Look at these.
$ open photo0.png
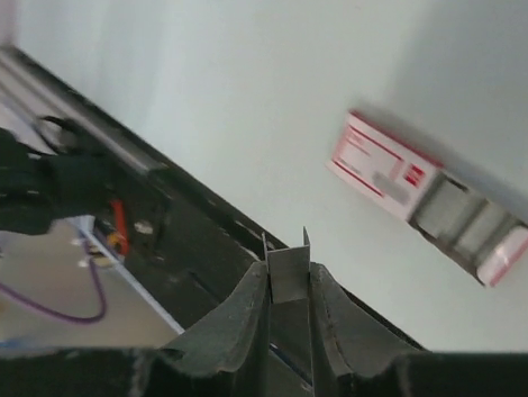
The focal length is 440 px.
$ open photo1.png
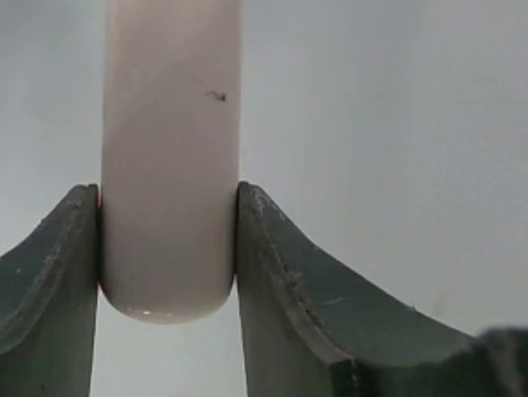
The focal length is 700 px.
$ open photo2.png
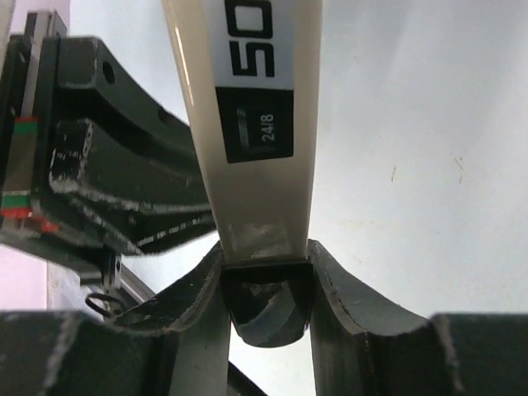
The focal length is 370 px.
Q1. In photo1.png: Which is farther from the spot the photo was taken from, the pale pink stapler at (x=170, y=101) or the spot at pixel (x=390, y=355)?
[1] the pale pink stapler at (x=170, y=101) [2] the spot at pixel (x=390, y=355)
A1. 1

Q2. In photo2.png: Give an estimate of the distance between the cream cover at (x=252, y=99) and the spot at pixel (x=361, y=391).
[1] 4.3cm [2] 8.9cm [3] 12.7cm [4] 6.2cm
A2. 4

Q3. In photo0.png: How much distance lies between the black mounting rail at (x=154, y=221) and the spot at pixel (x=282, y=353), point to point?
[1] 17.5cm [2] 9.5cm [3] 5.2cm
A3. 1

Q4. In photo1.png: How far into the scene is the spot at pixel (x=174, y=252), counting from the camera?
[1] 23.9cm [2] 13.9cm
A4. 2

